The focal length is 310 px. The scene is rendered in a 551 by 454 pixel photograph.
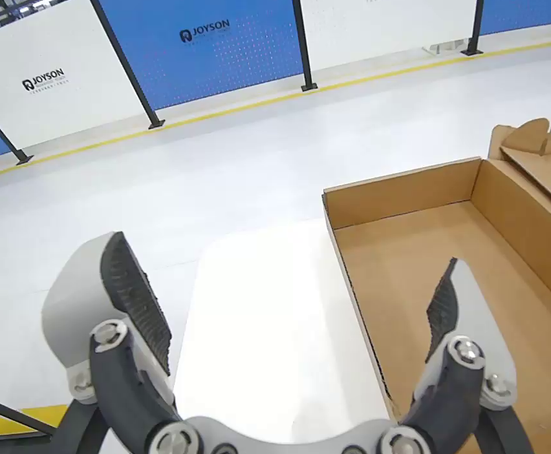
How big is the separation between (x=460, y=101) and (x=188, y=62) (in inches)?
86.76

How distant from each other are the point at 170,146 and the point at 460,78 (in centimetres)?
237.9

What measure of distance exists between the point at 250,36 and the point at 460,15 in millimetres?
1818

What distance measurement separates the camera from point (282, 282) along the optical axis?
1.300ft

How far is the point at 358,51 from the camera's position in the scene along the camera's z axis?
2787mm

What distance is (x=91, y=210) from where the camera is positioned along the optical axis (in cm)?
208.3

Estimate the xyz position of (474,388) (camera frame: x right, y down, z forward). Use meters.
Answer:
(0.048, 0.039, 0.069)

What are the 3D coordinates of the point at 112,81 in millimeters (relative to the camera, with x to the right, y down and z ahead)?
(-1423, -1272, 2762)

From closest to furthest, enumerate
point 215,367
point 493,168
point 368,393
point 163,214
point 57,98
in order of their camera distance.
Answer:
point 368,393 < point 215,367 < point 493,168 < point 163,214 < point 57,98

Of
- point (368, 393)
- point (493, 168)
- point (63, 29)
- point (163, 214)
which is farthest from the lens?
point (63, 29)

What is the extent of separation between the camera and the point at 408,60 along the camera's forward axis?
9.554 ft

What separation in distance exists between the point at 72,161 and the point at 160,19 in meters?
1.417

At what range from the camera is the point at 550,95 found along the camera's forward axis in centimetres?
198.5

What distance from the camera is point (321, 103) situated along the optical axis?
2554 mm

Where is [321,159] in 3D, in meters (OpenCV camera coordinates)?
(0.286, -0.416, 1.928)

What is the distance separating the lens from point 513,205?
349 mm

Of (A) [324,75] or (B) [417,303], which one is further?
(A) [324,75]

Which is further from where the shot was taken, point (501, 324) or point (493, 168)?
point (493, 168)

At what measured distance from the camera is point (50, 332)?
86 mm

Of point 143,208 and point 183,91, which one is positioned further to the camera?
point 183,91

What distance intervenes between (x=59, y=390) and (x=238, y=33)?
2.748m

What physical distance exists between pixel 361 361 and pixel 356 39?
306.0cm

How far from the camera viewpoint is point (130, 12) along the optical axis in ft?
8.099
